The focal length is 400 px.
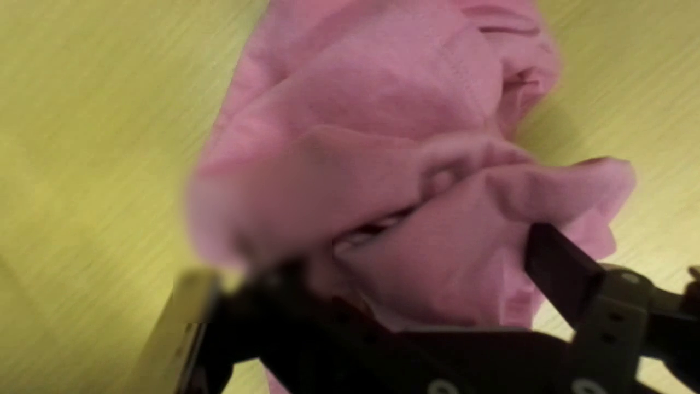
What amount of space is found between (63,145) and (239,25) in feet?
0.359

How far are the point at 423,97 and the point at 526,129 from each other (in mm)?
72

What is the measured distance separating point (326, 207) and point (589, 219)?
4.06 inches

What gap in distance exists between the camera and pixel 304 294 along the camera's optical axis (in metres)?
0.106

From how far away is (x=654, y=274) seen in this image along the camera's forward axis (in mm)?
214

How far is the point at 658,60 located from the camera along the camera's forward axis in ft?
0.629

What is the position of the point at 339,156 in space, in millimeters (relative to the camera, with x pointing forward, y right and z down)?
(147, -3, -15)

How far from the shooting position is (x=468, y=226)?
149 millimetres

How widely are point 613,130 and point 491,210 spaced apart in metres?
0.099

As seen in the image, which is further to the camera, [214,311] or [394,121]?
[394,121]

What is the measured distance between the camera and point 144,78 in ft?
0.646

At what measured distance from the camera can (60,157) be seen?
206 mm

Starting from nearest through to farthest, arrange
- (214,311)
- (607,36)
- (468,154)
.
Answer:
1. (214,311)
2. (468,154)
3. (607,36)

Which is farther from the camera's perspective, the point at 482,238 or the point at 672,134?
the point at 672,134

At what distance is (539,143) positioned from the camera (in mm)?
201

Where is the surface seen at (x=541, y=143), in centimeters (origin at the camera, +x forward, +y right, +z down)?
(20.1, 9.6, -2.7)

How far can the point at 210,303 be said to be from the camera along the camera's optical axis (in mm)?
102

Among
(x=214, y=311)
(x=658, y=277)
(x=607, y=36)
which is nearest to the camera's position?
(x=214, y=311)

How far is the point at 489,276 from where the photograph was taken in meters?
0.154

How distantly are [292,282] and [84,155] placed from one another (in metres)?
0.157

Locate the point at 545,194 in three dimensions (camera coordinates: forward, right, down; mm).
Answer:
(146, 71, -1)

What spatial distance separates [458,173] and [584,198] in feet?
0.151

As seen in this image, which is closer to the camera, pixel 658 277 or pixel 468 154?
pixel 468 154
